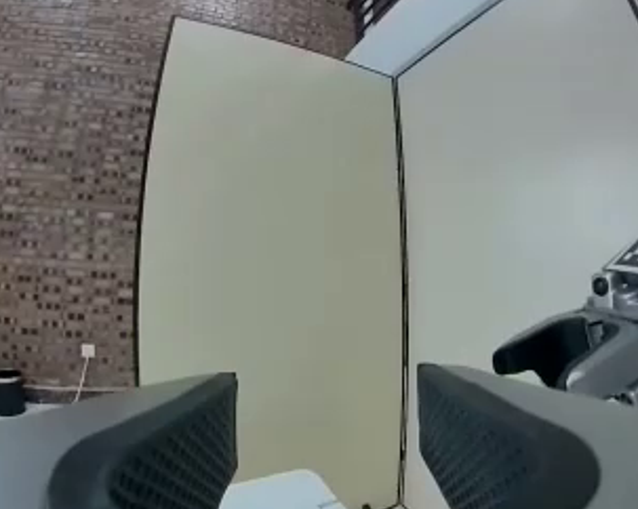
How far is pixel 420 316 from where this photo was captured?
1.067 meters

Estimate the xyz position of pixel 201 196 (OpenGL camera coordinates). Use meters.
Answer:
(-0.321, 0.153, -0.819)

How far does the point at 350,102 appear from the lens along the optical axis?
104.0 cm

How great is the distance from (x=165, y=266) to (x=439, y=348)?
856 millimetres

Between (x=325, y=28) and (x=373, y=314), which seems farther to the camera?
(x=325, y=28)

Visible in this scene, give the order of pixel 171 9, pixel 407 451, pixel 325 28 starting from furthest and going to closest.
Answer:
pixel 325 28 → pixel 171 9 → pixel 407 451

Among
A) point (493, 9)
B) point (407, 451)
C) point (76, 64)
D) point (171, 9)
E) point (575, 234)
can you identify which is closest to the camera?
point (575, 234)

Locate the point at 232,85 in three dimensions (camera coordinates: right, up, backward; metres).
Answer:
(-0.266, 0.509, -0.856)

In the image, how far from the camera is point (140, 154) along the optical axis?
201.4 cm

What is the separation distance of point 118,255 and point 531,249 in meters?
2.265

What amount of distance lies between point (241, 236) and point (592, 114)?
931mm

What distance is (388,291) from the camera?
109.3cm

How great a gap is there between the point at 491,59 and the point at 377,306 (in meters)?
0.862

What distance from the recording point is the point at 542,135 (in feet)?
2.111

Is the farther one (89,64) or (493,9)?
(89,64)

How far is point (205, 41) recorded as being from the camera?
0.816 metres

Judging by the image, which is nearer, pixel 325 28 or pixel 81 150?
pixel 81 150

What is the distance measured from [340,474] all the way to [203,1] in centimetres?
340.0

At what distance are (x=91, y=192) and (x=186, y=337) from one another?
173.7 centimetres

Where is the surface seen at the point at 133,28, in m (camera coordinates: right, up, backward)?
(-1.517, 1.776, -1.951)

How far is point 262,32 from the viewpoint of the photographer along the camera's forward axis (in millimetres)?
2428

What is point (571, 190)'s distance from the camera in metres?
0.594

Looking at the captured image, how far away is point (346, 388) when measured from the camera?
1.006 m
